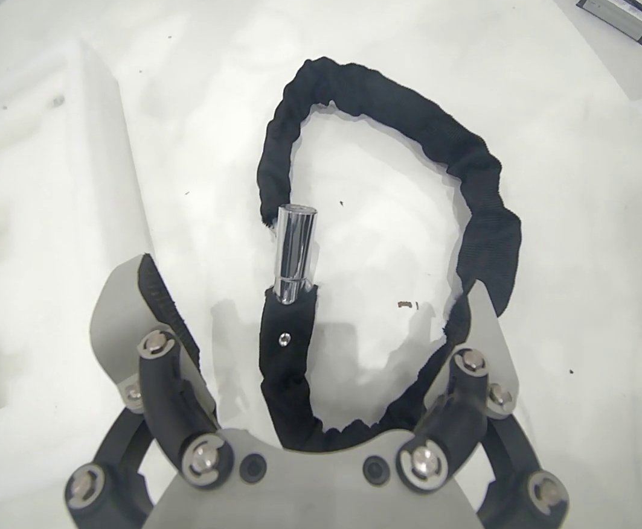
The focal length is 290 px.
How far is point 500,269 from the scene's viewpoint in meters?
0.15

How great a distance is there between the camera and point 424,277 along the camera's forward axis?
0.568 feet

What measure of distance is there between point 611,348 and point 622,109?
17.6 centimetres

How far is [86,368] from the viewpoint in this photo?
0.14 meters

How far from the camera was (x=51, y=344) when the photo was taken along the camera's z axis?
14.8 cm

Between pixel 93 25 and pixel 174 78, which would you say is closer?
pixel 174 78

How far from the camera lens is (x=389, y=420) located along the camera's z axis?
14.0cm

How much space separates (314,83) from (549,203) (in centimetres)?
17.2

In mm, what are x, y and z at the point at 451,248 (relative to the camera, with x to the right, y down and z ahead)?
(80, -10, 177)

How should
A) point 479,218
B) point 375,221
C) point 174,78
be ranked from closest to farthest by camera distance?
point 479,218, point 375,221, point 174,78

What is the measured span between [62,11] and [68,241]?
33.5 cm

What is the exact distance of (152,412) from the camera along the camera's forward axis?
68 millimetres

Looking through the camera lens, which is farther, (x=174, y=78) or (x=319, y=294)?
(x=174, y=78)

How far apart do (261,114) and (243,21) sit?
115 millimetres

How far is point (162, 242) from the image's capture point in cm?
19.5

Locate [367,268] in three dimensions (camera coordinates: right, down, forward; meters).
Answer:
(0.028, 0.003, 0.177)

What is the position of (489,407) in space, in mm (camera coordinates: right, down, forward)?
(47, 40, 78)

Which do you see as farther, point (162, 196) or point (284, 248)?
point (162, 196)

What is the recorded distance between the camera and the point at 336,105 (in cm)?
20.9

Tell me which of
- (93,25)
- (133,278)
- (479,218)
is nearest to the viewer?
(133,278)

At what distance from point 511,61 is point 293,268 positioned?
0.24m

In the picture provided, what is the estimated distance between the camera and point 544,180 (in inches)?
7.28

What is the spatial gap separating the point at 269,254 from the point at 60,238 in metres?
0.13
